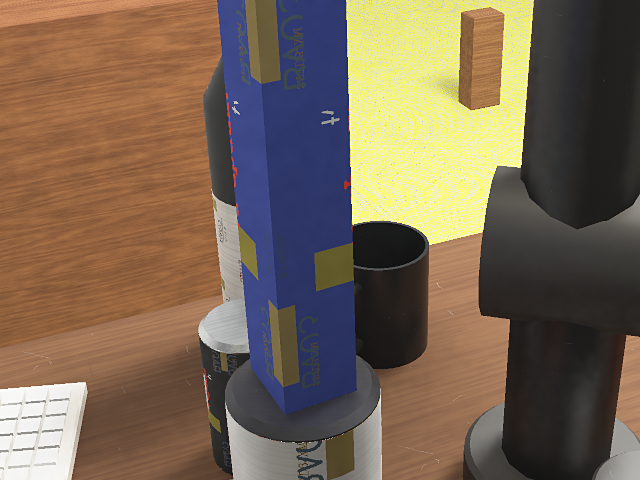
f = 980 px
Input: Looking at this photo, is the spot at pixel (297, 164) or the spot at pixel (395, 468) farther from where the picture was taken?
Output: The spot at pixel (395, 468) is deeper.
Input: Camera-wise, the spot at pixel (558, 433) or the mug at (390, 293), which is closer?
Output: The nearer one is the spot at pixel (558, 433).
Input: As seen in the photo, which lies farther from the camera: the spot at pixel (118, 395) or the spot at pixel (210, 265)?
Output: I'd go with the spot at pixel (210, 265).
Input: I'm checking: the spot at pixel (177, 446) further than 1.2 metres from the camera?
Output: No
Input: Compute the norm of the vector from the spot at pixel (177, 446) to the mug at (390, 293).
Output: roughly 0.208 metres
